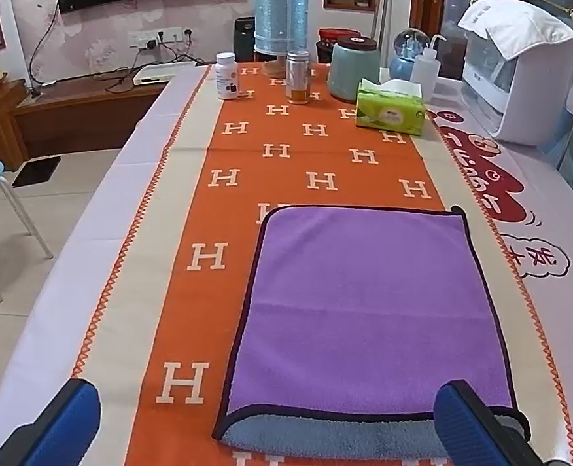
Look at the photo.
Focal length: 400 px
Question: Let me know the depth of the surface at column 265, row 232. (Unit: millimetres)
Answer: 517

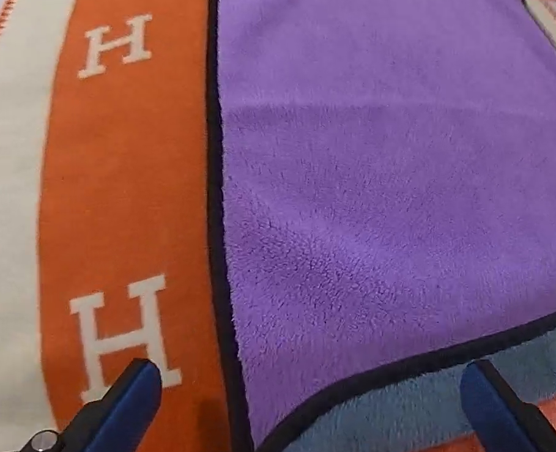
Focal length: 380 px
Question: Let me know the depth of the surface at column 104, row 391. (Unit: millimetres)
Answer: 131

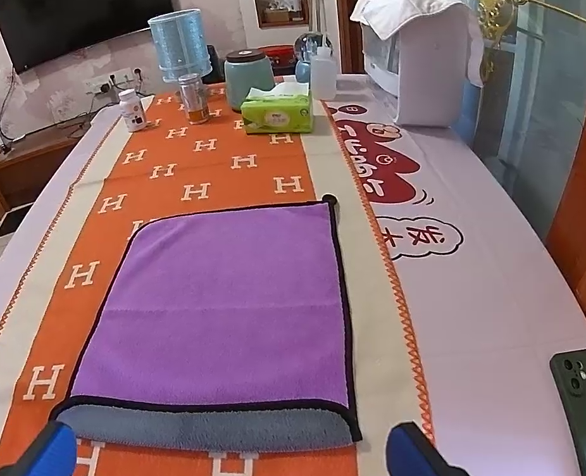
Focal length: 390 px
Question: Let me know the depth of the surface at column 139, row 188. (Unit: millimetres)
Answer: 638

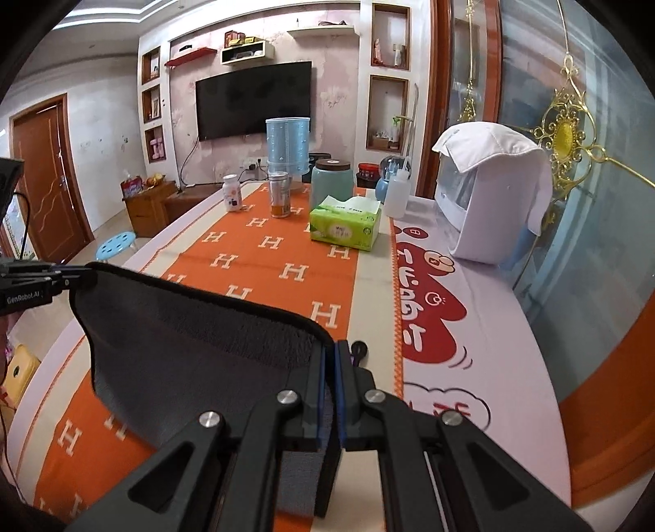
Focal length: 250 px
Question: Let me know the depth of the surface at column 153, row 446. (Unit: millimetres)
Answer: 141

